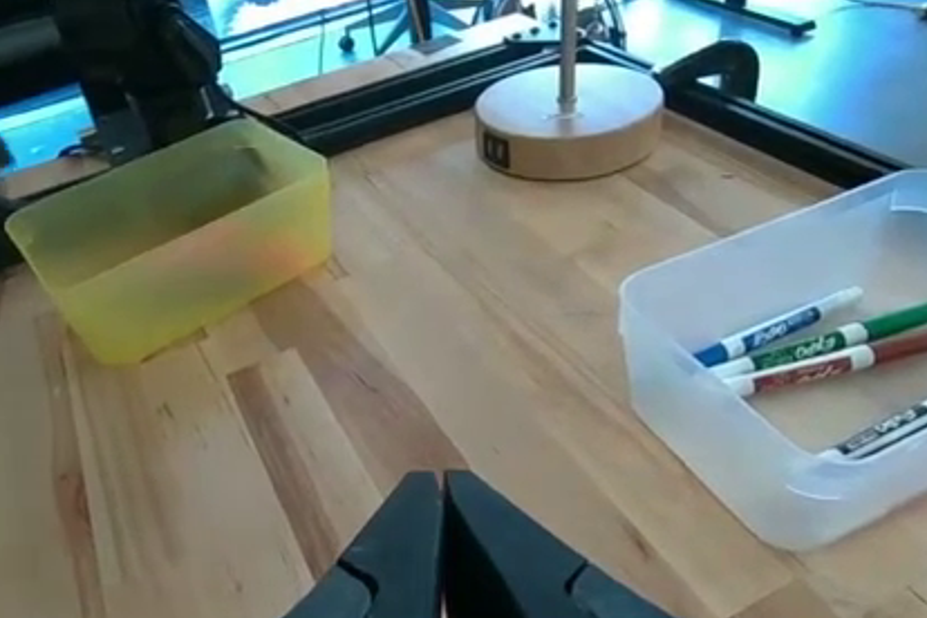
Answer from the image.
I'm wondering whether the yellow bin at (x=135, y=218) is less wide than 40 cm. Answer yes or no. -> Yes.
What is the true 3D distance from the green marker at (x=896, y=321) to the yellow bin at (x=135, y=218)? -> About 46.9 cm.
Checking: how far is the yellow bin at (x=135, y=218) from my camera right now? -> About 51.9 cm.
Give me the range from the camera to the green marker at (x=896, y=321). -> About 35.3 cm.
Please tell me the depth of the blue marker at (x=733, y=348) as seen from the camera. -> About 35.9 cm.
